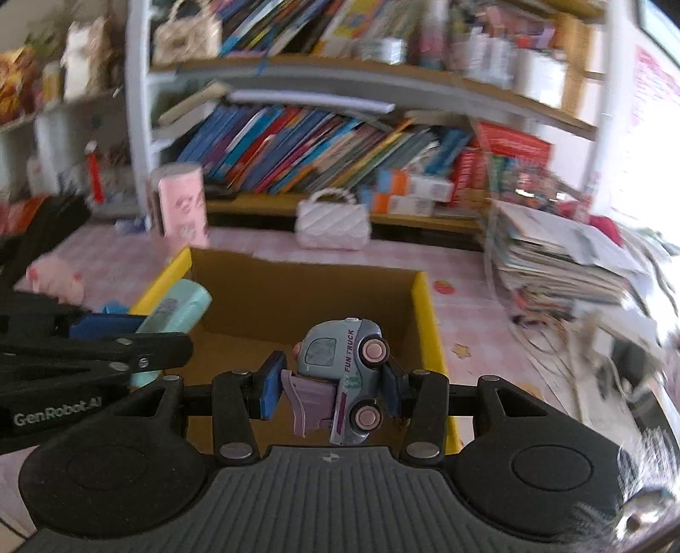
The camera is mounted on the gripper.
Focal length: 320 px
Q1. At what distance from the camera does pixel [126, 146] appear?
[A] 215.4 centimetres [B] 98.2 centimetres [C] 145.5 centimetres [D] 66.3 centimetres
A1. D

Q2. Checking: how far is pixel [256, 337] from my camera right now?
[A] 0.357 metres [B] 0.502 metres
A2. A

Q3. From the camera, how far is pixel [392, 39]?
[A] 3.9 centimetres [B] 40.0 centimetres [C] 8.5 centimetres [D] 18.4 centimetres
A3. B

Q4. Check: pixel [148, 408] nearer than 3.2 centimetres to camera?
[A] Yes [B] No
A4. B

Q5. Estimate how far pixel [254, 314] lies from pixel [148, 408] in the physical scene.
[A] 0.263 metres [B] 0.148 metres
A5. A

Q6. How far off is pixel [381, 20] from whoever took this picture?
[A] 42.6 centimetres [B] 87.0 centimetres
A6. A

